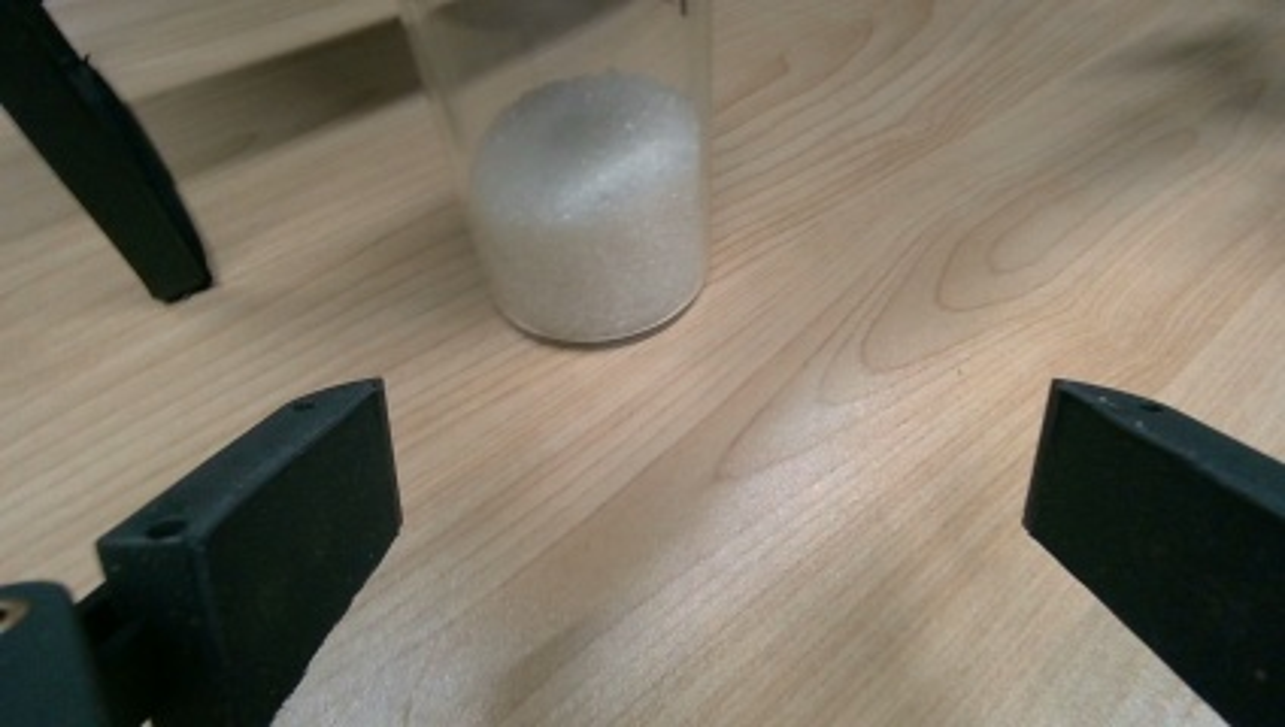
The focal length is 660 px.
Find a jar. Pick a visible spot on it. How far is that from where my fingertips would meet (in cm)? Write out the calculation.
Where the fingertips would meet: at (698, 407), depth ≈ 11.4 cm
Jar: at (565, 80), depth ≈ 8.5 cm
Ahead = object depth - fingertip depth = 8.5 - 11.4 = -2.9 cm
Right of the fingertips ≈ -2.0 cm
Down from the fingertips ≈ -4.4 cm
Total distance = √(ahead² + right² + down²) = √((-2.9)² + (-2.0)² + (-4.4)²) = 5.6 cm
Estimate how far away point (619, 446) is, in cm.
10.5
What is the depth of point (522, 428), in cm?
10.8
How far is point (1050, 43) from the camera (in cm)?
19.0
